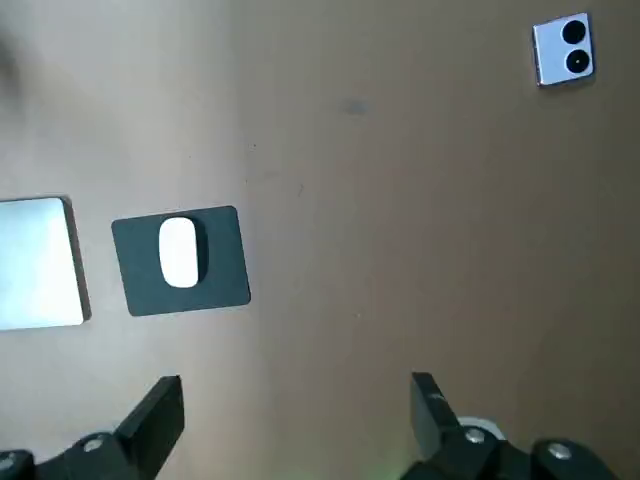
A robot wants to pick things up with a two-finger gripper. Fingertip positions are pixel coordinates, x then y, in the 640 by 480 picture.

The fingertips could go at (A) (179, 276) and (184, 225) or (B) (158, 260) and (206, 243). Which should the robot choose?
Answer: B

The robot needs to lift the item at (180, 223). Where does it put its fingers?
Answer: [[156, 251], [207, 251]]

